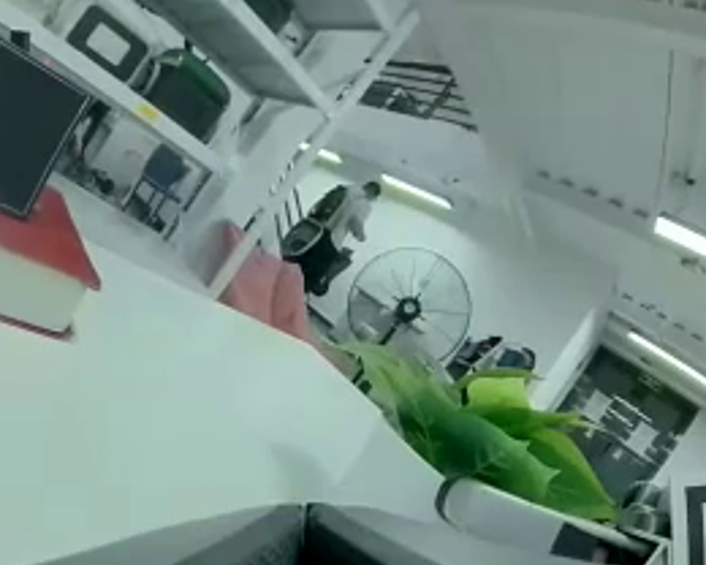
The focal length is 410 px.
Query: Is point (109, 142) further away from the camera than point (145, 99)? Answer yes or no.
Result: Yes
Query: Which is at less depth: point (47, 31) or point (186, 501)?
Result: Point (186, 501)
Query: how far away is point (585, 126) from the camera in this shot
Use centimeters.
Result: 286.5 cm
Query: Give me the depth of point (80, 248). Use centimeters.
Result: 30.9 cm
Query: How far is point (490, 134) from me, looking through this camera in centimeters?
Result: 331.5 cm
